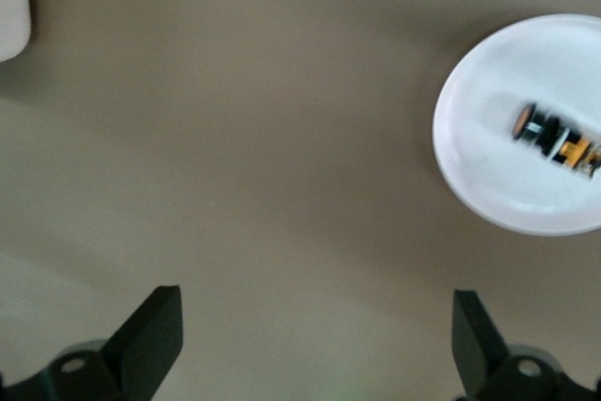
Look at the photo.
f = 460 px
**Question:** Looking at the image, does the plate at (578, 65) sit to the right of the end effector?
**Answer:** Yes

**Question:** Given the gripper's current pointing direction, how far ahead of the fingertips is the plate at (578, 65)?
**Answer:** That'd be 19.4 centimeters.

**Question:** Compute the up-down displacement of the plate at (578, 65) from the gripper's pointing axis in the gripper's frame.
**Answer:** Shift 8.8 centimeters up to line up.

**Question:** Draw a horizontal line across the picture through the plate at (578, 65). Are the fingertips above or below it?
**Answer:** The fingertips appear below the plate at (578, 65) in the picture.

